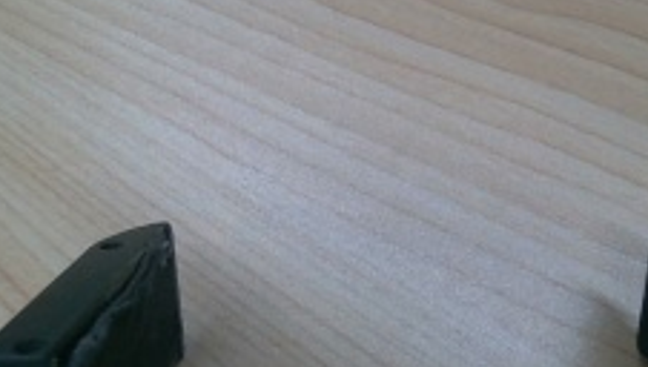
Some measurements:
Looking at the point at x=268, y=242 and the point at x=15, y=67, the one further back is the point at x=15, y=67.
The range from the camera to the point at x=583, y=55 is 13.2 centimeters.
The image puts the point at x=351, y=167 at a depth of 12.0 centimeters.
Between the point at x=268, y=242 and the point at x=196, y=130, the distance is 2.9 centimeters.
